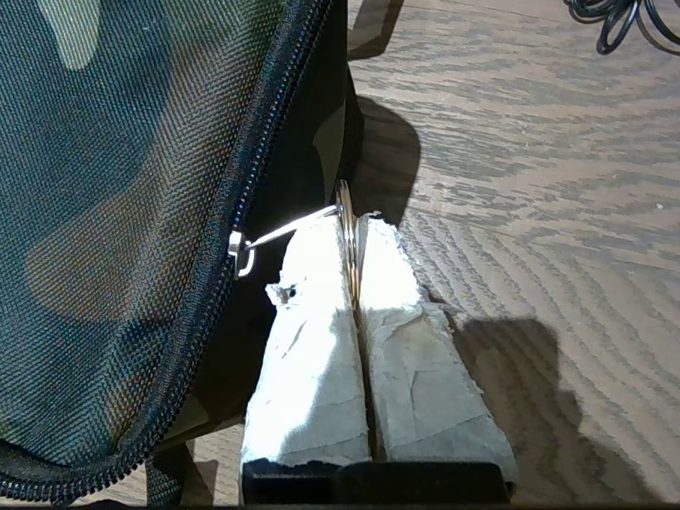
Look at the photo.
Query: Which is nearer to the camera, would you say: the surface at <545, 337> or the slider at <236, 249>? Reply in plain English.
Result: Of the slider at <236, 249> and the surface at <545, 337>, the one nearer the lens is the slider at <236, 249>.
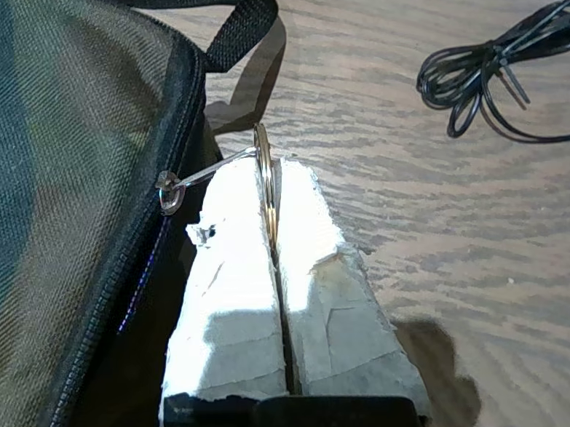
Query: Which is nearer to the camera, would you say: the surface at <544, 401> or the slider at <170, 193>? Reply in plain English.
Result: Of the slider at <170, 193> and the surface at <544, 401>, the one nearer the lens is the slider at <170, 193>.
